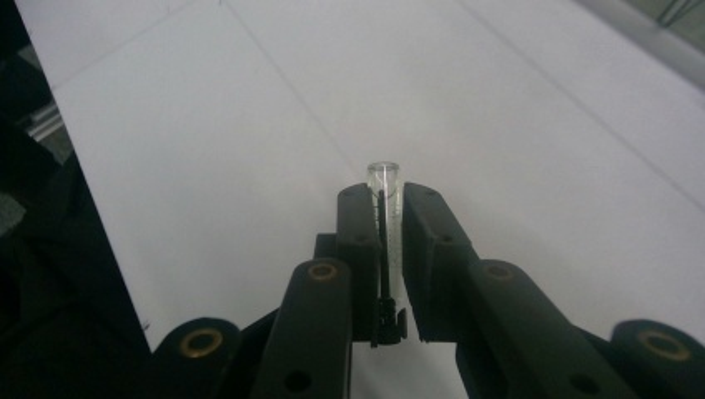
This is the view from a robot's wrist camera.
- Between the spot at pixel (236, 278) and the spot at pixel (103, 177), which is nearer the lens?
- the spot at pixel (236, 278)
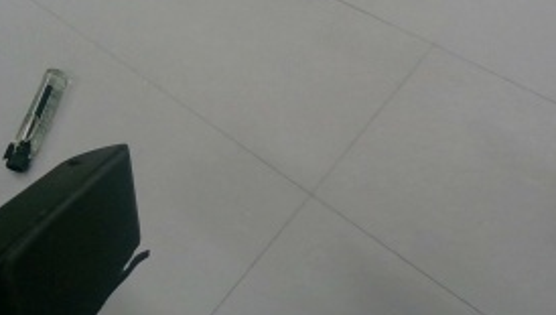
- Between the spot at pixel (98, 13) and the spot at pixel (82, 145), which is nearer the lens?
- the spot at pixel (82, 145)
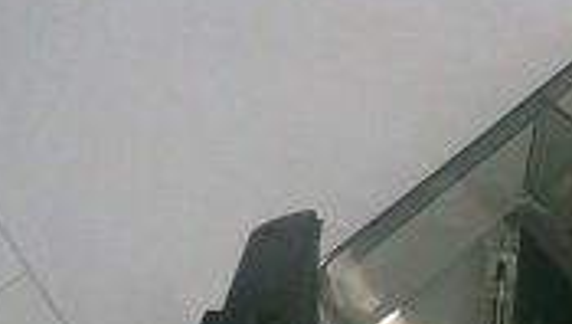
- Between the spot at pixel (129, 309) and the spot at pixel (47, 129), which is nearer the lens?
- the spot at pixel (129, 309)
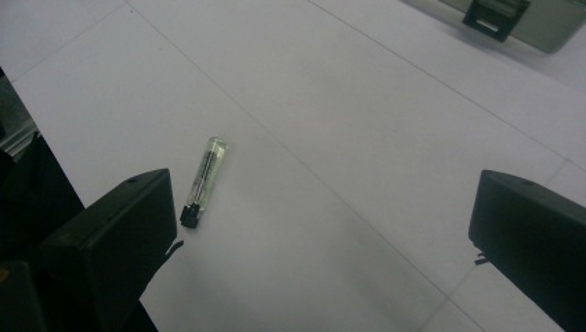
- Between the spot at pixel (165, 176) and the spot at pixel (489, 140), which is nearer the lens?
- the spot at pixel (165, 176)
